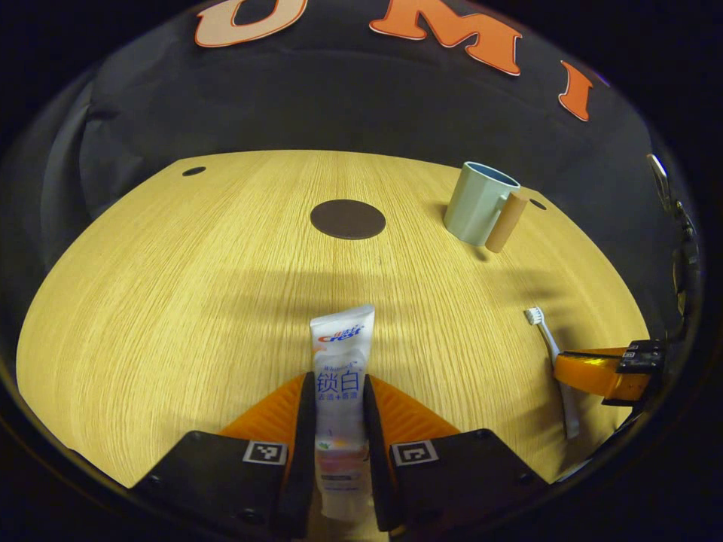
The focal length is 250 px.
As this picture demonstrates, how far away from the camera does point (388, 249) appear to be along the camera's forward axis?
0.26 metres

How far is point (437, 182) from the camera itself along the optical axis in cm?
45.6

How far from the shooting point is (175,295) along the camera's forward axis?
17.5cm

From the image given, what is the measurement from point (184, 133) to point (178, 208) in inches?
14.22

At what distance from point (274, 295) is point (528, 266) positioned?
32.8 centimetres

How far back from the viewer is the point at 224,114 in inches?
15.28

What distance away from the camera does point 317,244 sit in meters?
0.25

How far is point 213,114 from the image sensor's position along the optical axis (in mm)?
381

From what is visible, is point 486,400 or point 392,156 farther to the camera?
point 392,156

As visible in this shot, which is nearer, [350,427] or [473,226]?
[350,427]

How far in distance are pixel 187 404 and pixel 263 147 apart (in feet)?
2.03

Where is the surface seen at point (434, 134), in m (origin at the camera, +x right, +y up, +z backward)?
(0.191, 0.387, -0.496)

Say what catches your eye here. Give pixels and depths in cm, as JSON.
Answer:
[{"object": "toothpaste", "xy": [341, 361], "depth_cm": 11.8}, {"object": "tabletop", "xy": [158, 301], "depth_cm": 16.6}]

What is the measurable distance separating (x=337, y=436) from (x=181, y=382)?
127 mm

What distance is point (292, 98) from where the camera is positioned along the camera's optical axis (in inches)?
15.51

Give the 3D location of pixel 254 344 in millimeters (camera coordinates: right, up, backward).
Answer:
(-79, -62, -159)

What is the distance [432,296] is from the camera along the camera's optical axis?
0.22 meters

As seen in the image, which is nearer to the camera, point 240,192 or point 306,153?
point 240,192
